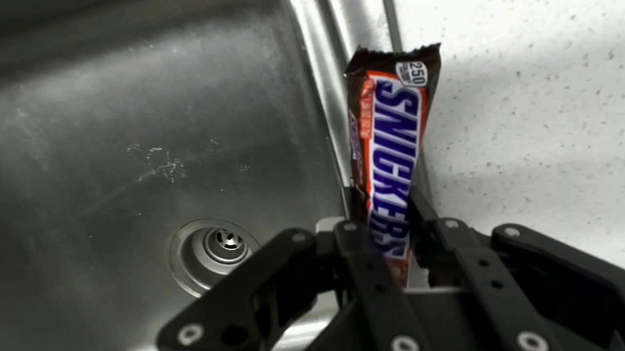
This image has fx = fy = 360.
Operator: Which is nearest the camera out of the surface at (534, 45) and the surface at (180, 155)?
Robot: surface at (534, 45)
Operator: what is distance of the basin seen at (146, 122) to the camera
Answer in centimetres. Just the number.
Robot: 34.9
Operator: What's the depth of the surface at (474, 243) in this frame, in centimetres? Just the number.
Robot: 11.3
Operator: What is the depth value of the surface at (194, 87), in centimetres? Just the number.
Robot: 33.3
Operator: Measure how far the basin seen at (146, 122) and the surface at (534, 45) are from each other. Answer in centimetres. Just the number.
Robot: 32.5
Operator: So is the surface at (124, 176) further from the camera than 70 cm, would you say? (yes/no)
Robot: no
